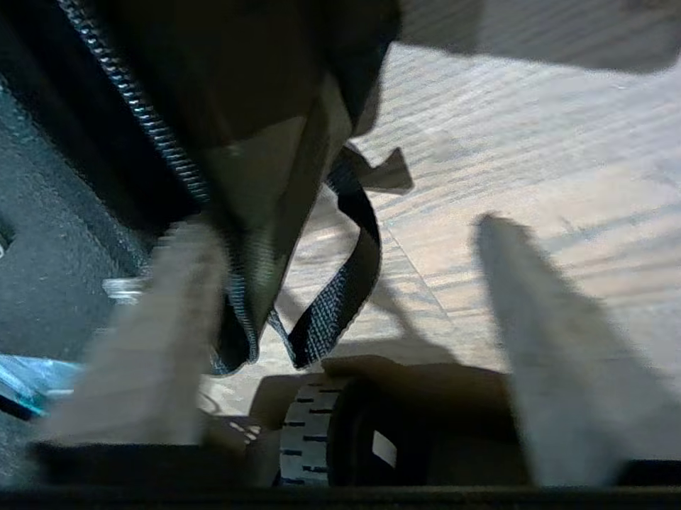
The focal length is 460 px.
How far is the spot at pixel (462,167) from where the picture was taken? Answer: About 259 millimetres.
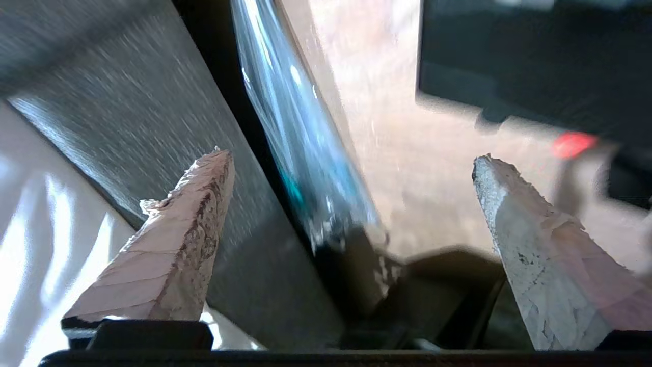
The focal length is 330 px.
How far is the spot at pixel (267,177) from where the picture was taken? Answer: About 568 millimetres.
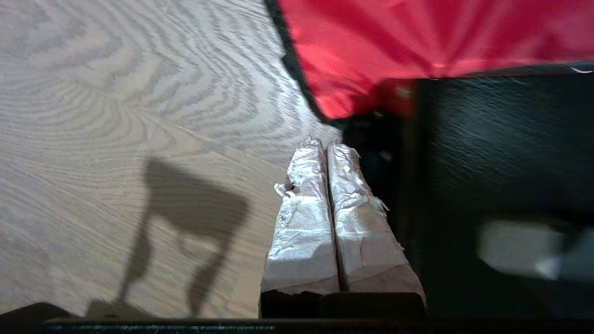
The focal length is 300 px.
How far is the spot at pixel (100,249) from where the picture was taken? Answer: About 419 millimetres.
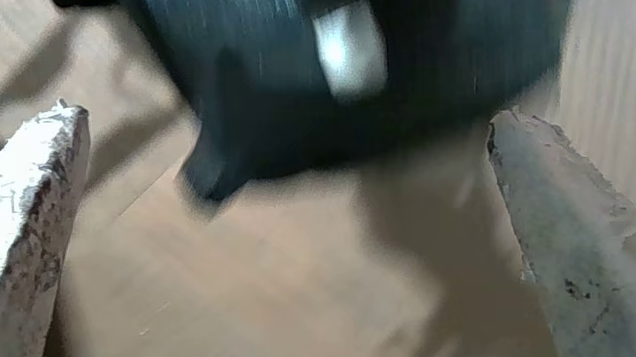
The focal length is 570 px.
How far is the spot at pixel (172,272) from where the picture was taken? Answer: About 509 millimetres.
